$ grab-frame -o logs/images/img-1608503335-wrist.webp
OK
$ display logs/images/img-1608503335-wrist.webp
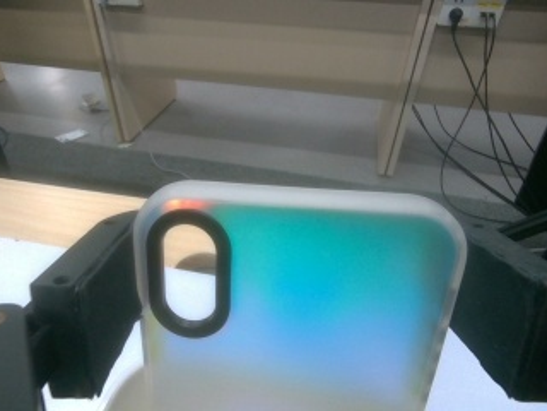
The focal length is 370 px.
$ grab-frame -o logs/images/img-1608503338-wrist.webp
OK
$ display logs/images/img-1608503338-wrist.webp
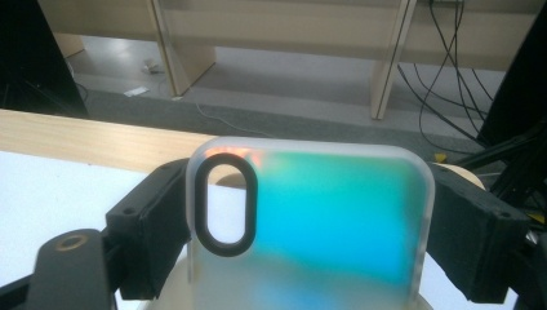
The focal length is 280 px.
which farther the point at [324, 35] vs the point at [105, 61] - the point at [105, 61]
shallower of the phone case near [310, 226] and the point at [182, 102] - the phone case near [310, 226]
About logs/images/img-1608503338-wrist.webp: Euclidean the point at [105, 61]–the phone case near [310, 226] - 2.56 metres
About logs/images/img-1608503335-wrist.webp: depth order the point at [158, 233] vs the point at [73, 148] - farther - the point at [73, 148]
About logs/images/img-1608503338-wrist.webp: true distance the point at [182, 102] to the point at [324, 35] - 0.89 metres
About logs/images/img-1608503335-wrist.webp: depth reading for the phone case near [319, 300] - 0.08 metres
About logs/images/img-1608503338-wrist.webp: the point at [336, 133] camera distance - 1.43 metres
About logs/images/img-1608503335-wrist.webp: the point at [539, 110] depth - 1.31 metres
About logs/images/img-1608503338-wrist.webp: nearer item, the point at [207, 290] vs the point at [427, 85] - the point at [207, 290]
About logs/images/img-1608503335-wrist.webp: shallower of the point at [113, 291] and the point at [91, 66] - the point at [113, 291]
